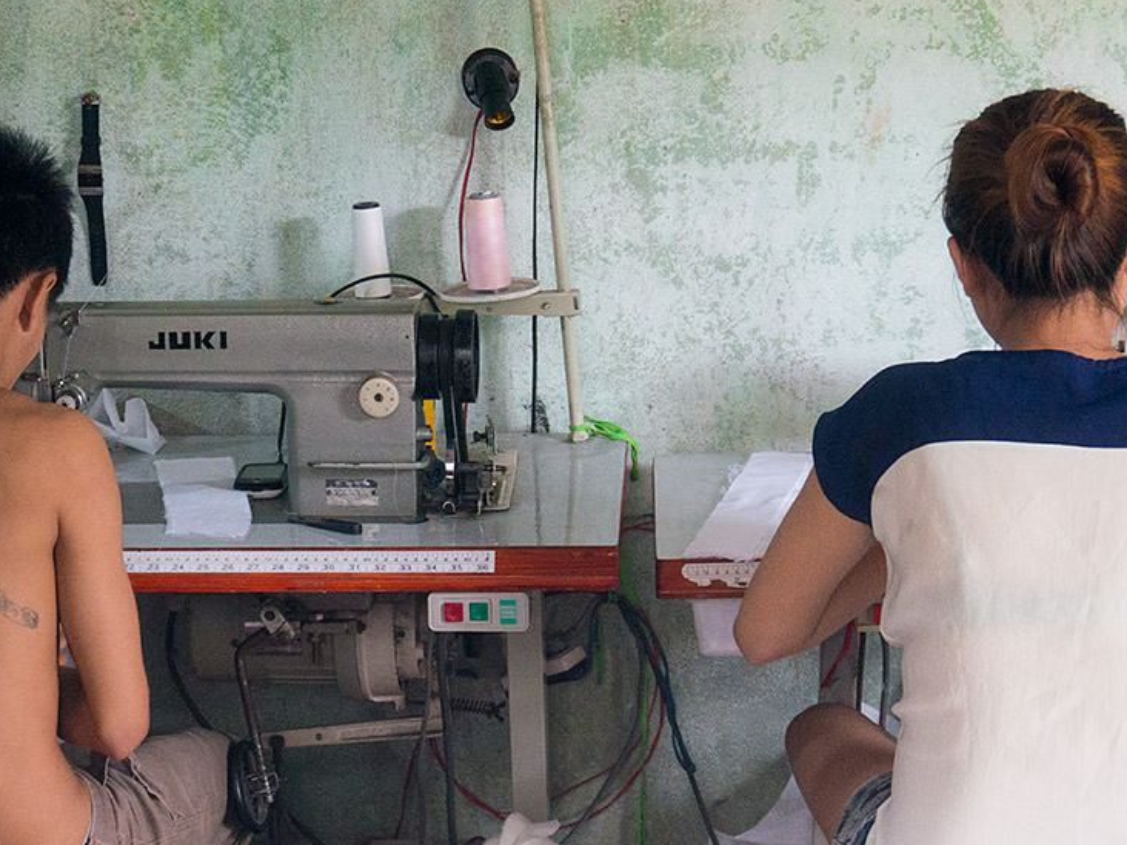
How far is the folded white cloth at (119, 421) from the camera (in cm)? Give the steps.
Edges: (85, 411), (163, 438)
Real size ≈ 14.6 cm
Size in pixels = √((163 − 85)² + (438 − 411)²) = 83 px
Focal length ≈ 1530 px
Distance = focal length × real size / size in pixels = 1530 × 14.6 / 83 = 269.1 cm
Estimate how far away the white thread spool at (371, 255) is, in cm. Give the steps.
Edges: (368, 200), (374, 297)
Real size ≈ 16.5 cm
Size in pixels = √((374 − 368)² + (297 − 200)²) = 97 px
Distance = focal length × real size / size in pixels = 1530 × 16.5 / 97 = 260.3 cm
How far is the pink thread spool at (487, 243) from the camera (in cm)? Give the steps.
Edges: (482, 194), (489, 292)
Real size ≈ 16.3 cm
Size in pixels = √((489 − 482)² + (292 − 194)²) = 98 px
Distance = focal length × real size / size in pixels = 1530 × 16.3 / 98 = 254.5 cm
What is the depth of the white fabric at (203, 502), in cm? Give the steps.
Edges: (162, 499), (249, 499)
Real size ≈ 13.0 cm
Size in pixels = 249 − 162 = 87 px
Distance = focal length × real size / size in pixels = 1530 × 13.0 / 87 = 228.6 cm
